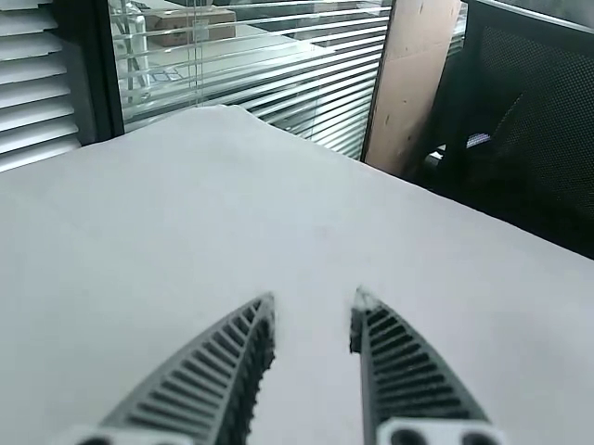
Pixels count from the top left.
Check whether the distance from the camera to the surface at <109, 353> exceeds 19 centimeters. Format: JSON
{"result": true}

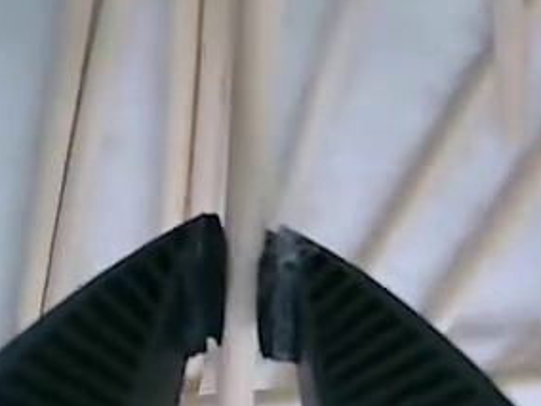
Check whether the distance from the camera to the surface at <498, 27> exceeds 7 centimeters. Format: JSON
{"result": true}

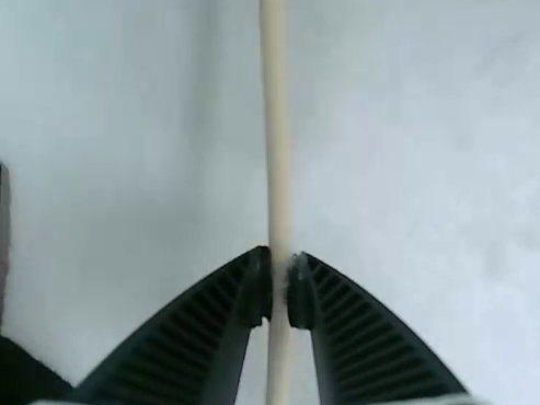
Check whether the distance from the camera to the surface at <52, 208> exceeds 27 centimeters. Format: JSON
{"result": false}

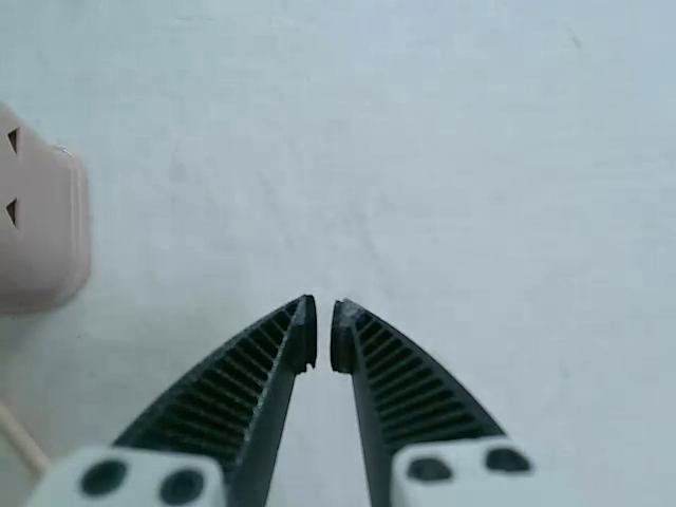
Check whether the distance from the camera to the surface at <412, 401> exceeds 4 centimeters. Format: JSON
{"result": true}

